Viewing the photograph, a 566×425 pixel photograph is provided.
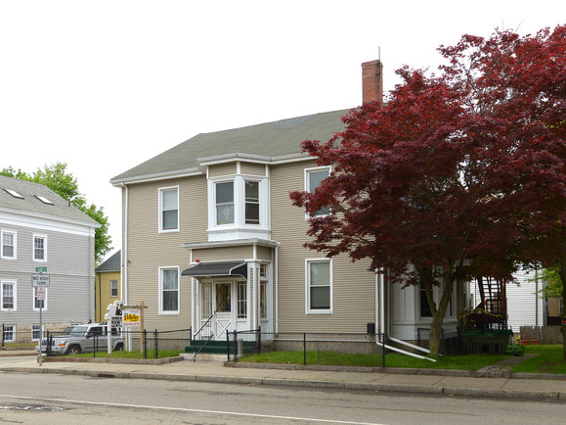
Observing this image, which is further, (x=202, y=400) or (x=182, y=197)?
(x=182, y=197)

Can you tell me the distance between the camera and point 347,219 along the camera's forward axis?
1773 cm

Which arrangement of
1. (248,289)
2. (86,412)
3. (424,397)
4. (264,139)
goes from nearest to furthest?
(86,412), (424,397), (248,289), (264,139)

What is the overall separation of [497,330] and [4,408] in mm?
17248

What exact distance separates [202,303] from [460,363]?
9622 mm

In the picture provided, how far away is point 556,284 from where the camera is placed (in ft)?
89.1

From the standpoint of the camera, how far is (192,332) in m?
23.4

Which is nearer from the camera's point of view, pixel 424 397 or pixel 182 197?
pixel 424 397

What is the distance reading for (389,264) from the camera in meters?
17.6

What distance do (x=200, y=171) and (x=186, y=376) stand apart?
8.80 metres

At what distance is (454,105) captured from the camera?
15692 mm

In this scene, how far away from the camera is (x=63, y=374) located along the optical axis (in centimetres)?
1999

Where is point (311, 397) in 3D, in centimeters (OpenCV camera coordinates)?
(64, 415, 1440)

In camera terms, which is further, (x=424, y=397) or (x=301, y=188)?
(x=301, y=188)

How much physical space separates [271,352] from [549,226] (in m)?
10.9

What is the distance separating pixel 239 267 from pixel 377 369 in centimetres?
631

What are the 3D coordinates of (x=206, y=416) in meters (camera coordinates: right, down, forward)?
(-1.40, 3.73, 11.68)

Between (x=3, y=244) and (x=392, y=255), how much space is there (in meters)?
28.9

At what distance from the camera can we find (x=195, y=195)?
2475cm

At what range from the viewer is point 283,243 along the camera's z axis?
23.4 meters

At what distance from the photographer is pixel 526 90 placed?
16.0 m

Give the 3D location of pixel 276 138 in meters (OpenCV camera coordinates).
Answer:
(-0.28, -3.01, 26.06)

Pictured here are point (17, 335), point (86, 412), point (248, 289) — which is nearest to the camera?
point (86, 412)
